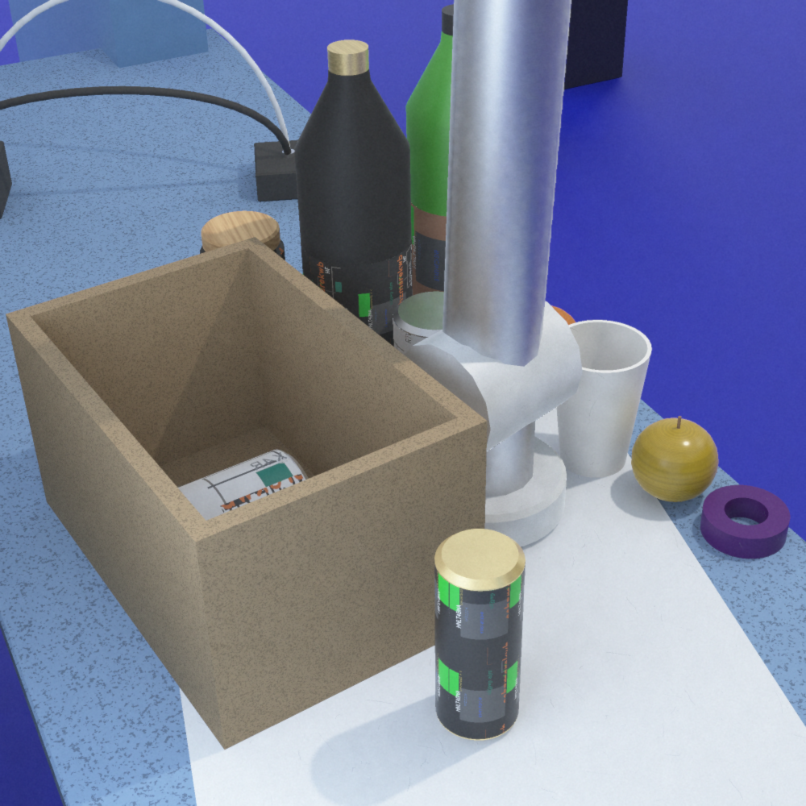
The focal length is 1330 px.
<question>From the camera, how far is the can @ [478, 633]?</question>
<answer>77.6 centimeters</answer>
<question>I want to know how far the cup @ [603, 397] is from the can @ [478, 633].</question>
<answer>28.1 centimeters</answer>
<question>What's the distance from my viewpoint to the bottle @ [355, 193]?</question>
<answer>98.8 centimeters</answer>
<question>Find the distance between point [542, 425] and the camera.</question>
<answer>110.9 centimeters</answer>
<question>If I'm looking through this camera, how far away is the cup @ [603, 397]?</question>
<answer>99.7 centimeters</answer>
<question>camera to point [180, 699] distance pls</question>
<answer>86.7 centimeters</answer>
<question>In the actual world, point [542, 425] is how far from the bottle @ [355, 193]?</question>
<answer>26.0 centimeters</answer>
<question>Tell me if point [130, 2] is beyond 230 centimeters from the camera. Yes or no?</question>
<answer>no</answer>
